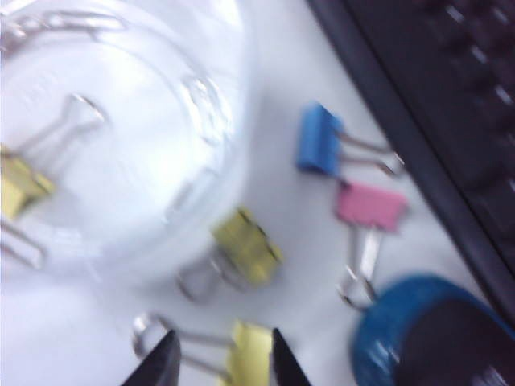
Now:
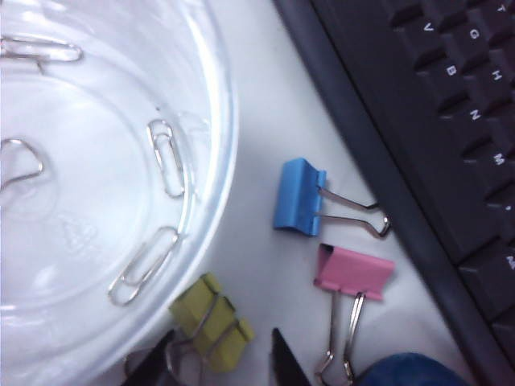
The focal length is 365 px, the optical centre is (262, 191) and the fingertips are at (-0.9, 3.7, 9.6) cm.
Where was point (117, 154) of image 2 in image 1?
[160, 107]
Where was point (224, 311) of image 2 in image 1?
[258, 236]
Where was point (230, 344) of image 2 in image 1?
[263, 261]
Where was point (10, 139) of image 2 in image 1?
[72, 95]
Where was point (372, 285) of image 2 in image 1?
[387, 217]
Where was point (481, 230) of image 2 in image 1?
[486, 160]
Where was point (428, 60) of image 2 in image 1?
[432, 6]
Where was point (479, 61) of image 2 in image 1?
[484, 5]
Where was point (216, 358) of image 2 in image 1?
[252, 271]
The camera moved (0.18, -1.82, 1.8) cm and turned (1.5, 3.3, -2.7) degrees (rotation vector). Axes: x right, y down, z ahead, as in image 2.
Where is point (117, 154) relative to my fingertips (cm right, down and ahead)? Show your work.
Same point in image 1: (160, 107)
Lens distortion: small
Without the rotation = (160, 107) rotated by (-1.5, -3.3, 2.7) degrees = (142, 110)
Shift in y = 110 − 154 = -44 px
Pixels from centre = 110 − 191 = -81 px
Depth = (focal length × move down − pixels from centre × move ahead) / shift = (365 × (-1.82) − (-81) × 1.8) / (-44) = (-664.3 − (-145.8)) / (-44) = -518.5 / (-44) = 11.8 cm
Right of the camera = (x − centre x) × depth / focal length = (117 − 262) × 11.8 / 365 = -4.7 cm
Down from the camera = (y − centre y) × depth / focal length = (154 − 191) × 11.8 / 365 = -1.2 cm
Offset = (right, down, depth) − fingertips = (-4.7, -1.2, 11.8) − (-0.9, 3.7, 9.6) = (-3.8, -4.9, 2.2) cm
Between the fingers? no
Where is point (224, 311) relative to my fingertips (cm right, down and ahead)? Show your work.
Same point in image 1: (258, 236)
Lens distortion: small
Without the rotation = (258, 236) rotated by (-1.5, -3.3, 2.7) degrees = (235, 245)
Shift in y = 245 − 311 = -66 px
Pixels from centre = 245 − 191 = 54 px
Depth = (focal length × move down − pixels from centre × move ahead) / shift = (365 × (-1.82) − 54 × 1.8) / (-66) = (-664.3 − 97.2) / (-66) = -761.5 / (-66) = 11.5 cm
Right of the camera = (x − centre x) × depth / focal length = (224 − 262) × 11.5 / 365 = -1.2 cm
Down from the camera = (y − centre y) × depth / focal length = (311 − 191) × 11.5 / 365 = 3.8 cm
Offset = (right, down, depth) − fingertips = (-1.2, 3.8, 11.5) − (-0.9, 3.7, 9.6) = (-0.3, 0.1, 1.9) cm
Between the fingers? no
